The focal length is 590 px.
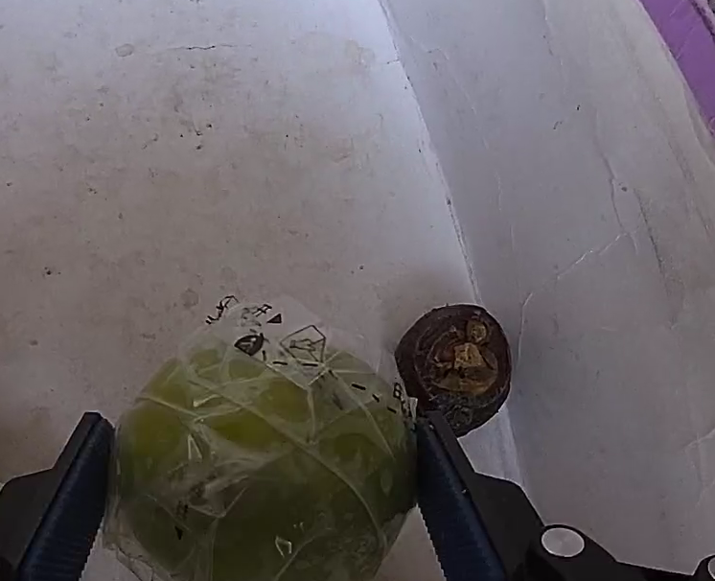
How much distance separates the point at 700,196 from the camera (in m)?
0.114

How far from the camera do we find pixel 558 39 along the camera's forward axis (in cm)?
14.3

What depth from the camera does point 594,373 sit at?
0.497 feet

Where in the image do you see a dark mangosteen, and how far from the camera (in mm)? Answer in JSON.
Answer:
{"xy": [456, 364], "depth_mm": 166}

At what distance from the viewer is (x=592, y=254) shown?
14.9 cm

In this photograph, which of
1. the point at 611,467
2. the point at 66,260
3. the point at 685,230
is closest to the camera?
the point at 685,230

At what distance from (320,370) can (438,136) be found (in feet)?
0.432

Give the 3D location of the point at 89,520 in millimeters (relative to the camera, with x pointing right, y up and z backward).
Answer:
(-48, -43, -94)

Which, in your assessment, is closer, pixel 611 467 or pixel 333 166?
pixel 611 467

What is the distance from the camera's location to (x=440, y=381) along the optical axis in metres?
0.166

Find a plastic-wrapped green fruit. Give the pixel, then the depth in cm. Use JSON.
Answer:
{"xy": [263, 497], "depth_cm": 8.9}

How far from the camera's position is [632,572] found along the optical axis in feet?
0.257

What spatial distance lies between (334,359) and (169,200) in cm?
10.9

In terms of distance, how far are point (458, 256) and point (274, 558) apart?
13.8 centimetres

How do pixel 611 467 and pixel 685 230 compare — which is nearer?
pixel 685 230

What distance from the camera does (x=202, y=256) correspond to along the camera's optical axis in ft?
0.597

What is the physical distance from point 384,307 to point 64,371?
0.102 meters

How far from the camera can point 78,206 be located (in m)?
0.176

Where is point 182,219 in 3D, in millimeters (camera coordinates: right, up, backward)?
(-56, 23, -185)
